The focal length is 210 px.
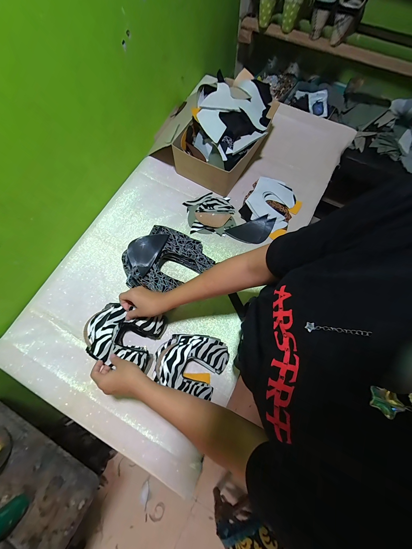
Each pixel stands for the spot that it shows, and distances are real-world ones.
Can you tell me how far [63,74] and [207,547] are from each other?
1.81m

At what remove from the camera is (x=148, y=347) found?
0.56m

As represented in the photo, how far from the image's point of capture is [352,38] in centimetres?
70.1

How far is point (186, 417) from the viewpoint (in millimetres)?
356

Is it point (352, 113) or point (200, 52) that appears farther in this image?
point (352, 113)

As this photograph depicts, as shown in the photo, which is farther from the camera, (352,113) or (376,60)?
(352,113)

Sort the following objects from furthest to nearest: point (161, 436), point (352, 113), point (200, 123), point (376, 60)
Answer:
1. point (352, 113)
2. point (376, 60)
3. point (200, 123)
4. point (161, 436)

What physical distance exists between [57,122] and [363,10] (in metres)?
0.87

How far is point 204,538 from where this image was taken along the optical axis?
0.99 metres

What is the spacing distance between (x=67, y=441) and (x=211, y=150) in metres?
1.12

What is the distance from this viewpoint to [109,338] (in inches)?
18.87

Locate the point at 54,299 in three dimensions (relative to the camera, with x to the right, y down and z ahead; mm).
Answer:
(-430, 73, 595)

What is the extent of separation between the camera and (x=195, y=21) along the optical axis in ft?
2.14

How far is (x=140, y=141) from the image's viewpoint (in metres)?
0.70

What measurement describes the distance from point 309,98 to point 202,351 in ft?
3.42

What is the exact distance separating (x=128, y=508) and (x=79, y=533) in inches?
9.00

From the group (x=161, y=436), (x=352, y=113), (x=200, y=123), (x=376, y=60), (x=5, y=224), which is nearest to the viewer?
(x=5, y=224)

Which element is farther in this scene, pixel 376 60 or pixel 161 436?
pixel 376 60

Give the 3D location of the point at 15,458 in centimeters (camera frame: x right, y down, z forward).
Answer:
(-44.8, 43.2, 49.1)

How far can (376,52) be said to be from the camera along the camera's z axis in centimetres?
65.5

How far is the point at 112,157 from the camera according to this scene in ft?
2.14

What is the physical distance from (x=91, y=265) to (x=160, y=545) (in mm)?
1366

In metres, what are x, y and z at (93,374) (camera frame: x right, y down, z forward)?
(-0.230, 0.205, 0.427)
